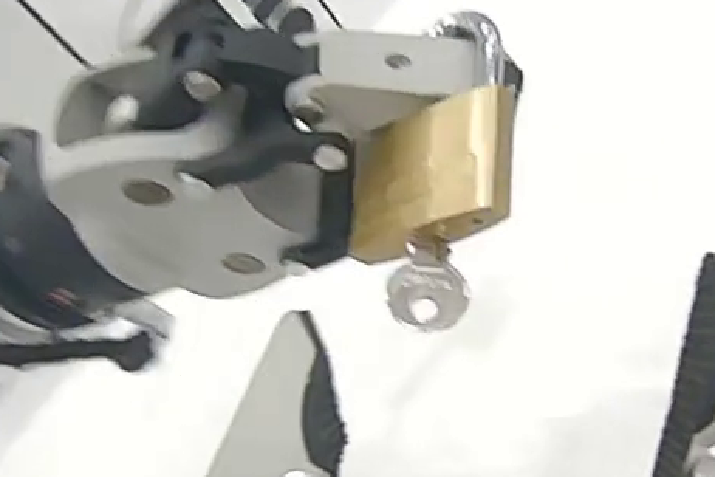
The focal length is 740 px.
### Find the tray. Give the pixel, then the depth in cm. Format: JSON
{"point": null, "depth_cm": null}

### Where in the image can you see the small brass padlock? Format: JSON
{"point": [441, 175]}

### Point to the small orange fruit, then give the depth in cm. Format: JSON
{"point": null, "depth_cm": null}

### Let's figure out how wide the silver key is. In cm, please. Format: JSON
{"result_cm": 2.2}

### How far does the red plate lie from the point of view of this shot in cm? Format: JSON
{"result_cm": null}

